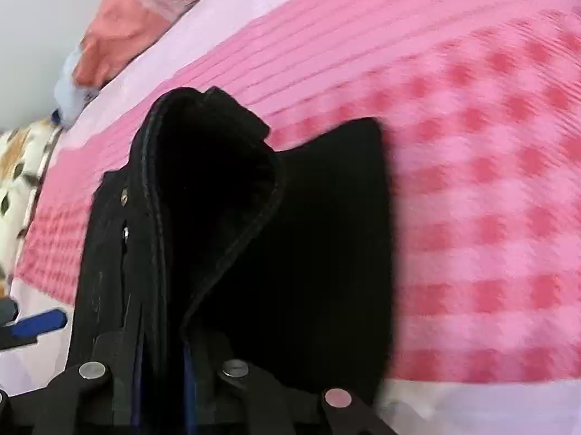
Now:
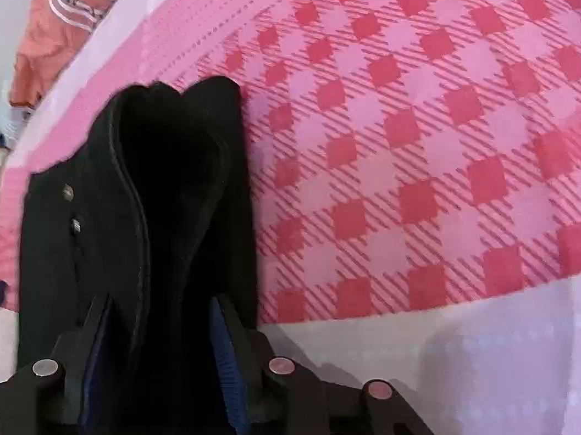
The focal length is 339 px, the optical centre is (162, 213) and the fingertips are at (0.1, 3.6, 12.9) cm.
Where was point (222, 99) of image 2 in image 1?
[365, 141]
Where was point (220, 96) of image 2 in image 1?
[364, 138]
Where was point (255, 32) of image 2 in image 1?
[401, 77]
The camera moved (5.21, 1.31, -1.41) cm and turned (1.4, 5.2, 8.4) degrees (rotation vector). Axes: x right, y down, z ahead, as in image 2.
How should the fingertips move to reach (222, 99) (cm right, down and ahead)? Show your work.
Match in image 1: (365, 141)
Lens distortion: too large to triangulate
Depth by eye ~ 16.1 cm
Right of the camera ~ 3.0 cm
Down from the camera ~ -5.8 cm
Offset = (right, down, depth) - fingertips = (3.0, -5.8, 16.1) - (0.1, 3.6, 12.9) = (2.9, -9.4, 3.2) cm
Would the fingertips close on that exact spot? no
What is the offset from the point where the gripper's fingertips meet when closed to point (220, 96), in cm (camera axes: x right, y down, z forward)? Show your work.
Match in image 1: (364, 138)
Lens distortion: too large to triangulate
Depth by eye ~ 16.2 cm
Right of the camera ~ 3.0 cm
Down from the camera ~ -5.9 cm
Offset = (right, down, depth) - fingertips = (3.0, -5.9, 16.2) - (0.1, 3.6, 12.9) = (2.9, -9.5, 3.3) cm
Would the fingertips close on that exact spot? no
